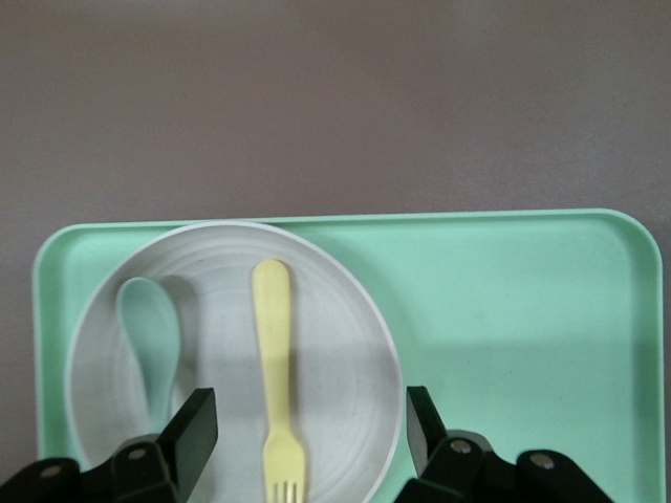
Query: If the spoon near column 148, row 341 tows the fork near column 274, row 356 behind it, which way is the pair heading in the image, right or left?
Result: left
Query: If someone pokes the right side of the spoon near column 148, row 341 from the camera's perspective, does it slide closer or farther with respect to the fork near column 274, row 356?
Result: farther
